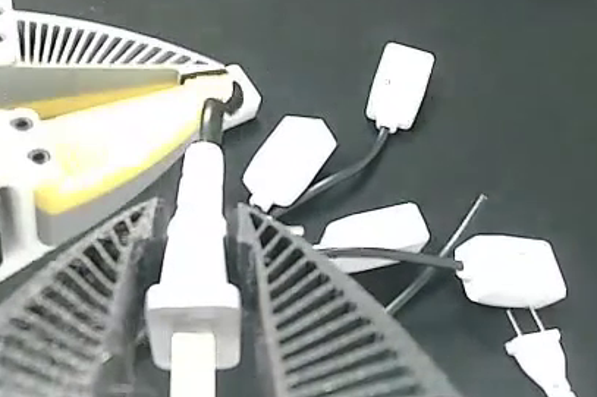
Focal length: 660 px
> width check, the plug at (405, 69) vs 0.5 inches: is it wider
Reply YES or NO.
YES.
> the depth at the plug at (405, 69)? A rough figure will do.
Measured from the camera, the plug at (405, 69) is 15 inches away.
